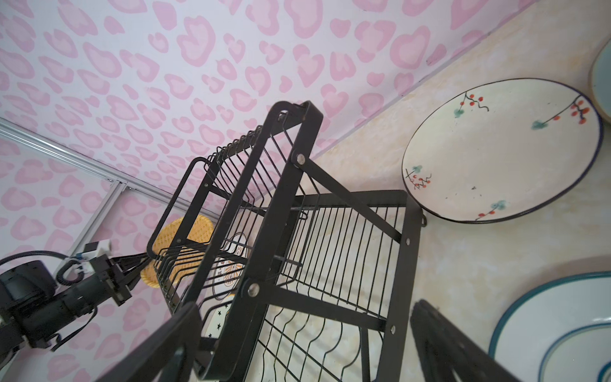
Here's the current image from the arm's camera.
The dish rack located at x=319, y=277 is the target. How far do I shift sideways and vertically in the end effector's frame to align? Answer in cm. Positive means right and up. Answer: [+3.3, -23.3]
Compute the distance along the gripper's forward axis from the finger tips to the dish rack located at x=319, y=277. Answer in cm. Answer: 23.4
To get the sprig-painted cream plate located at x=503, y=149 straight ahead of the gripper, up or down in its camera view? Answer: up
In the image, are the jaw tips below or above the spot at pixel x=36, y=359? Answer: above
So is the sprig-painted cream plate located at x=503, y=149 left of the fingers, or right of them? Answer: right
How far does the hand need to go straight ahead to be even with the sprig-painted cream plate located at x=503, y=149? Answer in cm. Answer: 20.6
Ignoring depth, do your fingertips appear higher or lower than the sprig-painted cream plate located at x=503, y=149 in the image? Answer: lower
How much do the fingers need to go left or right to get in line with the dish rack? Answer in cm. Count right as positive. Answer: +3.3
